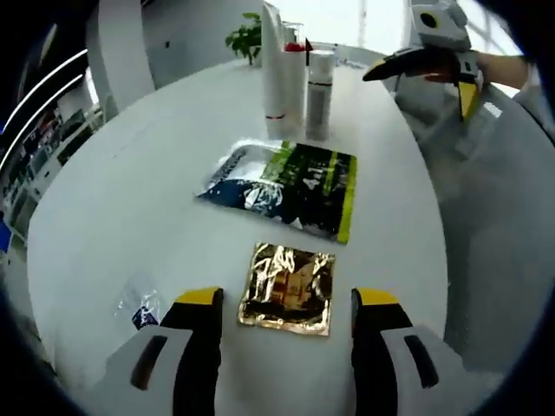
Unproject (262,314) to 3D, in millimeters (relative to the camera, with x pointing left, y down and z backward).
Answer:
(13, 75, -112)

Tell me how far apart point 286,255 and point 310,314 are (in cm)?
5.0

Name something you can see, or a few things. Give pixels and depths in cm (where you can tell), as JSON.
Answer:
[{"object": "potted plant", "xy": [247, 39]}, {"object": "small clear packet", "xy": [142, 308]}, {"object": "gold foil sachet", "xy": [288, 289], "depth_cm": 12.4}, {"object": "dark green-and-black sachet", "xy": [286, 186], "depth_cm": 18.2}]

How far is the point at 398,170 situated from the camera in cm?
20.5

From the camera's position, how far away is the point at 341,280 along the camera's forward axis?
0.126m

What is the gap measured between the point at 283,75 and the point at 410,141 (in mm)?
248

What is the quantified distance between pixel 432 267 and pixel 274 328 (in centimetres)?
15.0

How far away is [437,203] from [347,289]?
0.551 feet

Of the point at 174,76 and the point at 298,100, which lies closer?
the point at 298,100

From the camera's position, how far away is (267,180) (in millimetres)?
187

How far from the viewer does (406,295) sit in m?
0.112

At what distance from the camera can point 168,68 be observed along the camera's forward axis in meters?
2.005

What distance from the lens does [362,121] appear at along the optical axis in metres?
0.292

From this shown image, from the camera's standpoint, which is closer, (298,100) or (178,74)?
(298,100)

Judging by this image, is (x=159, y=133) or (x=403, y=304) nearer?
(x=403, y=304)

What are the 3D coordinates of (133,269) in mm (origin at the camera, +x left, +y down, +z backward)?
(143, 60, -127)

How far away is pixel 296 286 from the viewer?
0.125 m

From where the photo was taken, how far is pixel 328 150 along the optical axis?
21.9 centimetres
